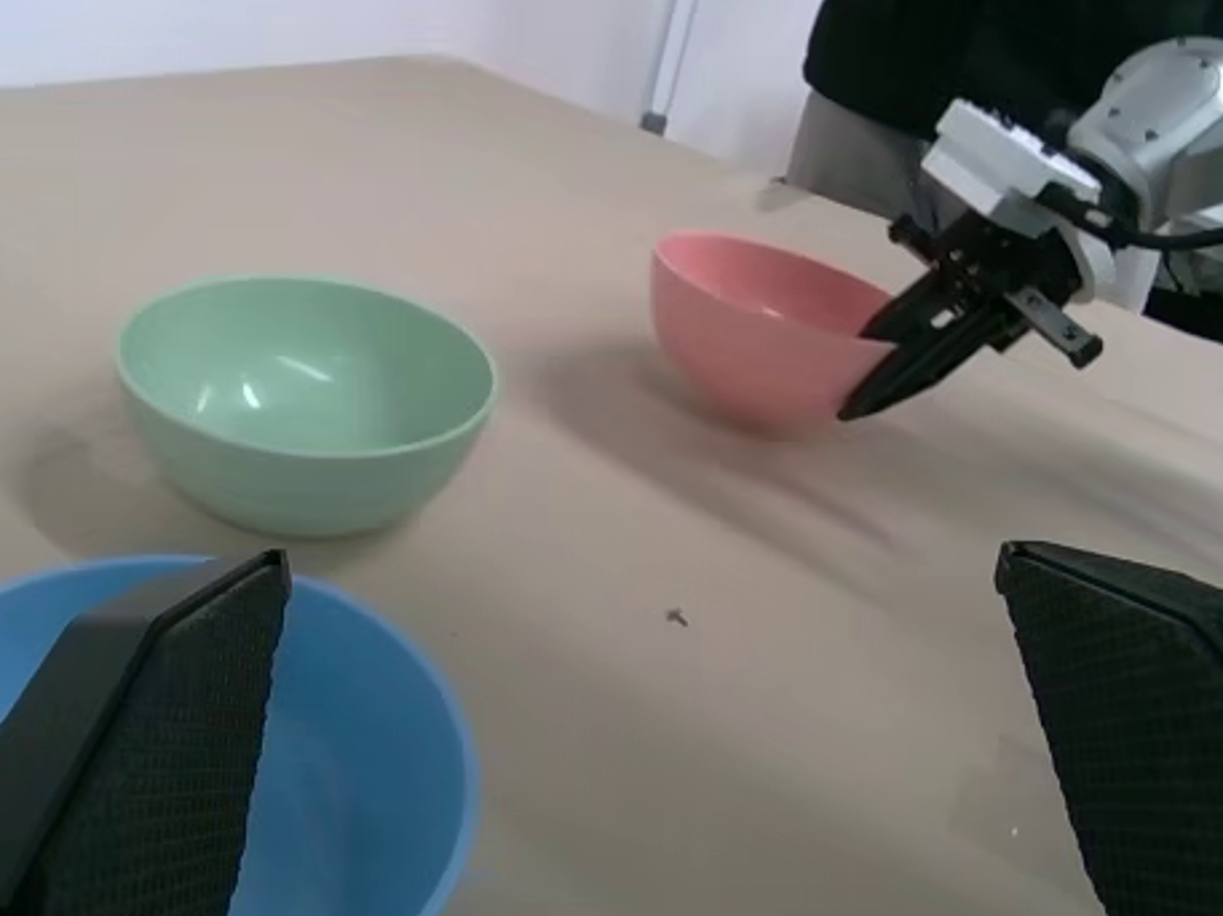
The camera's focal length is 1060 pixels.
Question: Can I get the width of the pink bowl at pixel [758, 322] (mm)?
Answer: 99 mm

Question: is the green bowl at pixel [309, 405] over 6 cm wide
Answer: yes

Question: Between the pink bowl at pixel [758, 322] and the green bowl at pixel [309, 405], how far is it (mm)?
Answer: 188 mm

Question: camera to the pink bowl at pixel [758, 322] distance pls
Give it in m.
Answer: 0.442 m

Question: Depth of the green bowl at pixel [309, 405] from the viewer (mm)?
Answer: 414 mm

